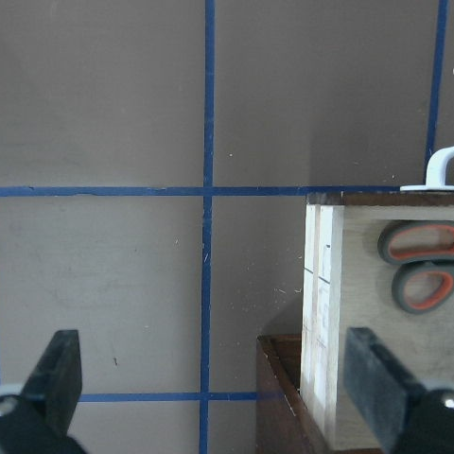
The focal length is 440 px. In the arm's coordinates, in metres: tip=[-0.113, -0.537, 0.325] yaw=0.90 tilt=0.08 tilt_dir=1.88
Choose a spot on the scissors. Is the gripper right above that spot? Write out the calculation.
Scissors: at (434, 251)
Where the gripper would land: (185, 220)
Offset right in the picture ≈ 0.203 m
Offset up in the picture ≈ -0.016 m
Picture right, in the arm's axes = (cos(yaw), sin(yaw)) = (cos(0.90), sin(0.90)) = (0.622, 0.783)
Picture up, in the arm's axes = (-sin(yaw), cos(yaw)) = (-0.783, 0.622)
Move = offset right · picture right + offset up · picture up = 0.203 · (0.622, 0.783) + (-0.016) · (-0.783, 0.622) = (0.139, 0.149) m
Goal = tip + move = (-0.113, -0.537) + (0.139, 0.149) = (0.026, -0.388) m
Length of the move = √(0.139² + 0.149²) = 0.204 m
Lined up (within 0.02 m)? 0.204 ≥ 0.02, so no
